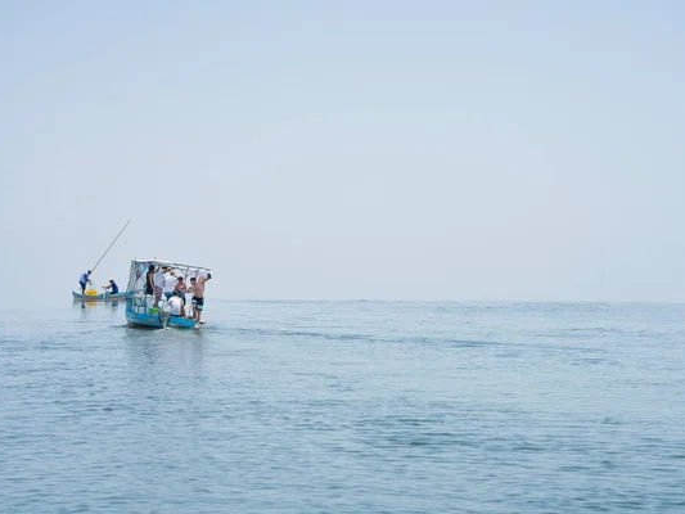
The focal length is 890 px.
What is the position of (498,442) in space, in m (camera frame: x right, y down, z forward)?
(3.06, 3.65, 17.52)

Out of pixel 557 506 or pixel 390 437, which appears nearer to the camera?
pixel 557 506

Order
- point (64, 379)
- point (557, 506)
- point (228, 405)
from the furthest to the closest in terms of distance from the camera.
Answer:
point (64, 379), point (228, 405), point (557, 506)

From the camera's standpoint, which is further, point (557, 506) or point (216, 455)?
point (216, 455)

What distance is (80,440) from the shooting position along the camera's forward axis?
1710 cm

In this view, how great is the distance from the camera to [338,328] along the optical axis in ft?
201

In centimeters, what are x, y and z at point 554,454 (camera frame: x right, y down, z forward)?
(392, 365, 1647)

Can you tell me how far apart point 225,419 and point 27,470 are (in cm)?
579

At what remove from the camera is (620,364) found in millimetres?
35619

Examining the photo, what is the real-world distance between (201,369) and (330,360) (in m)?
6.87

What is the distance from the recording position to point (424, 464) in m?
15.4

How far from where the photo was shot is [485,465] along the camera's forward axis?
15.4 meters

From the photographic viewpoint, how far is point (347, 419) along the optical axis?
65.7ft

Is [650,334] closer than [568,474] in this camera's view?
No

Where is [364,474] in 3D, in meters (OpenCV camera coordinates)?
(0.36, 3.60, 14.69)

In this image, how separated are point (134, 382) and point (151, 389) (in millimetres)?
1810

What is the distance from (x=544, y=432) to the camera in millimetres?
18819

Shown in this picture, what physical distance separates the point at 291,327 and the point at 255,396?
37.7 meters

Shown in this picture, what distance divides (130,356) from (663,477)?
23.4 meters

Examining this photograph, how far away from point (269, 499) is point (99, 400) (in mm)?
10465

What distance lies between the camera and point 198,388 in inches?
979

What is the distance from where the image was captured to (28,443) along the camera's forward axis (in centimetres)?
1664

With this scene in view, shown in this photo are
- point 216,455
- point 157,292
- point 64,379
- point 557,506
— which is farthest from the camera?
point 157,292
